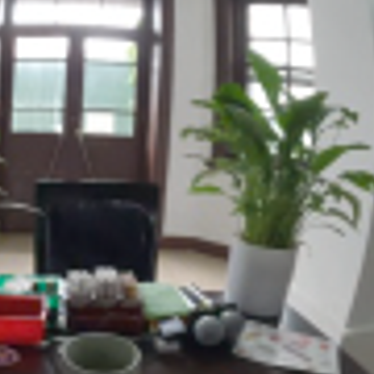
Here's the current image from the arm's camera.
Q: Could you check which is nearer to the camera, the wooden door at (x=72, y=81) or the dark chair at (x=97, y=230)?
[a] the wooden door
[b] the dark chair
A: b
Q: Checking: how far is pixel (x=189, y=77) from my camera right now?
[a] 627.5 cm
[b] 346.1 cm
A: b
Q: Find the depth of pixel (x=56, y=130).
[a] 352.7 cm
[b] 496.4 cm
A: a
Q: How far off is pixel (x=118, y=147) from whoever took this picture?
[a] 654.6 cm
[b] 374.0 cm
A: b
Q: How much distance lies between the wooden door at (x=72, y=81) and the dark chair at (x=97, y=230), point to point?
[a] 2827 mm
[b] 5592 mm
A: a
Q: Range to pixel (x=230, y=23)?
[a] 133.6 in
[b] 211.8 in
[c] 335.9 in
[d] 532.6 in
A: a
